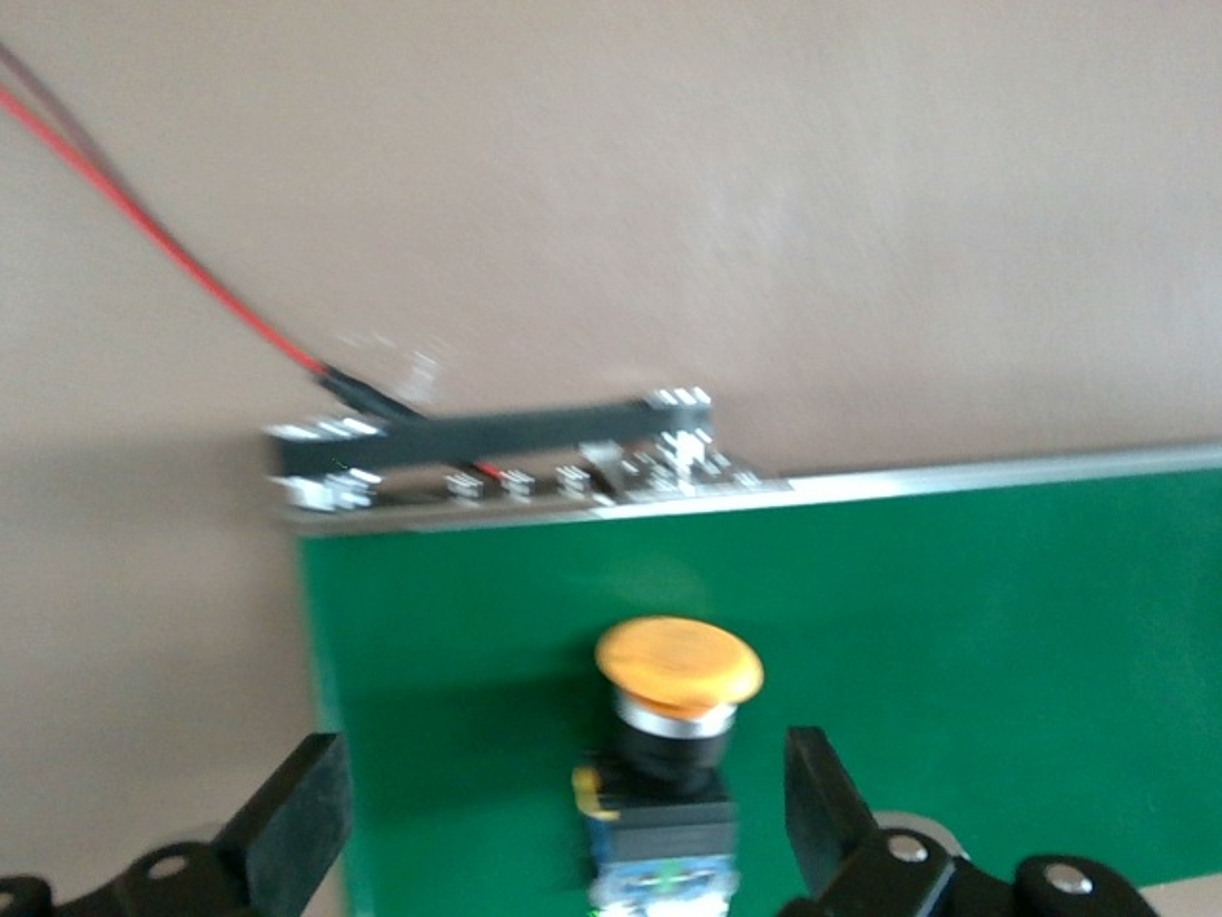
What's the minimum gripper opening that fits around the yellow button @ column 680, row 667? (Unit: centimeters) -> 3 cm
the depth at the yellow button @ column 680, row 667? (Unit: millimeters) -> 190 mm
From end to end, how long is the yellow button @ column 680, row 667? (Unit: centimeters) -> 4 cm
